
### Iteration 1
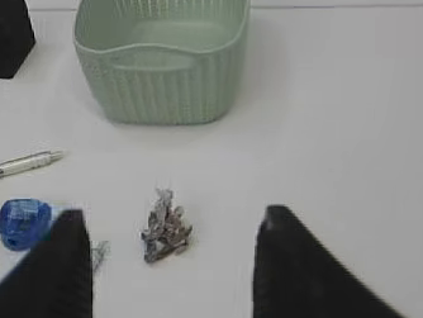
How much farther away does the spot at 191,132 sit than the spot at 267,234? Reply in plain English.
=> Close to 45.6cm.
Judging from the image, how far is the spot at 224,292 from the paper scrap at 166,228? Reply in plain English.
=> ~6.2cm

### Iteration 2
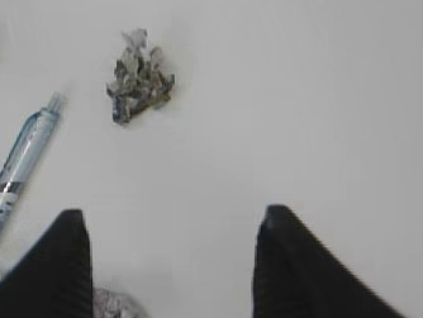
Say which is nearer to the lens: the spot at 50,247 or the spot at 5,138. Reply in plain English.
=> It's the spot at 50,247.
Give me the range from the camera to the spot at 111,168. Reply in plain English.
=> The camera is 34.2cm from the spot at 111,168.
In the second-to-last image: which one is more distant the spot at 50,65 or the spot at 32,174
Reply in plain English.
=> The spot at 50,65, I'd say.

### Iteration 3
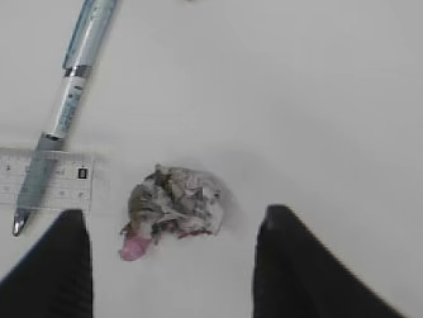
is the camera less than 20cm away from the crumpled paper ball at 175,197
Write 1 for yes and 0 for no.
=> 0
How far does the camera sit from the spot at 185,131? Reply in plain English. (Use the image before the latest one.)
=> Its depth is about 34.5cm.

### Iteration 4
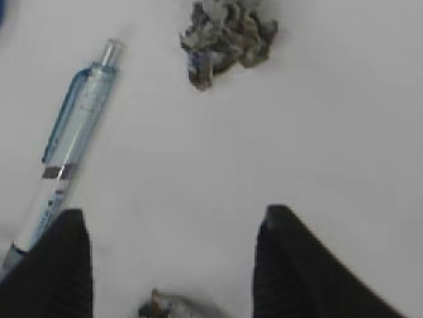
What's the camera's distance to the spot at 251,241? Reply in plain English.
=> I'd say 26.3cm.
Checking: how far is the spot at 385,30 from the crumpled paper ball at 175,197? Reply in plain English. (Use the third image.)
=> Estimated: 13.1cm.

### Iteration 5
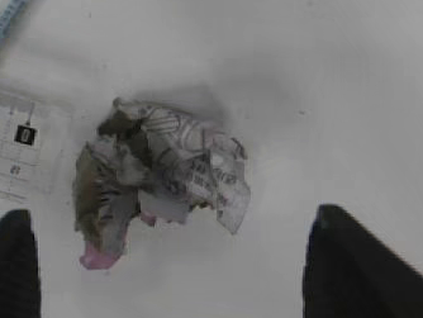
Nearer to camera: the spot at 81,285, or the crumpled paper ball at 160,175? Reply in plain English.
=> The crumpled paper ball at 160,175, it seems.
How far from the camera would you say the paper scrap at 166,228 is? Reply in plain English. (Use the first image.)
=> Around 47.0cm.
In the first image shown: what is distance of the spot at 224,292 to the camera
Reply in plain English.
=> Looks like 44.8cm.

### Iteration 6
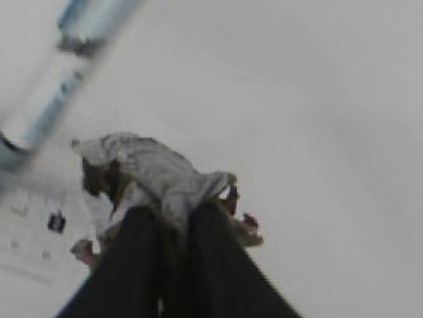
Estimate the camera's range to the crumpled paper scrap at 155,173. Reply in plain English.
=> Approximately 12.9cm.
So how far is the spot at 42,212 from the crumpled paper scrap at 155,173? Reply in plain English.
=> 7.6cm or so.
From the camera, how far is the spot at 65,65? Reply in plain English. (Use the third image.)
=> Somewhere near 31.9cm.
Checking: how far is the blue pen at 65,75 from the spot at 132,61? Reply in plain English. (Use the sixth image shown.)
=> Roughly 2.2cm.
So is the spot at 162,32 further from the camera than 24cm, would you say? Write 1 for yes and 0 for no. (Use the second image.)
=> 1
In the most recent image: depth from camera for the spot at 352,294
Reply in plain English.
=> The depth is 22.0cm.
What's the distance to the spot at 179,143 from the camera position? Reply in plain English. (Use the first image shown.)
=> It's 55.5cm away.
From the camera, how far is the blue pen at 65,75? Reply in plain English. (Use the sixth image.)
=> It's roughly 18.0cm from the lens.
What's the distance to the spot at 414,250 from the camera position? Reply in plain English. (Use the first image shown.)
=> Roughly 46.6cm from the viewpoint.
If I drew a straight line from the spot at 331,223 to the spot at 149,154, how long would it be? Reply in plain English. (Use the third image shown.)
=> It comes to 9.6cm.
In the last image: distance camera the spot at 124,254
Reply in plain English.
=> About 9.8cm.
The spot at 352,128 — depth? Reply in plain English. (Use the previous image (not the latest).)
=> Close to 18.4cm.
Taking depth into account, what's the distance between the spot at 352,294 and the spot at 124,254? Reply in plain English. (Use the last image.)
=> About 13.9cm, straight-line.
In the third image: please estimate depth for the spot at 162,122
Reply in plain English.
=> It's about 32.1cm away.
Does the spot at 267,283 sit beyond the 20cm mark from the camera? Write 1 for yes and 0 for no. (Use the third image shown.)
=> 0
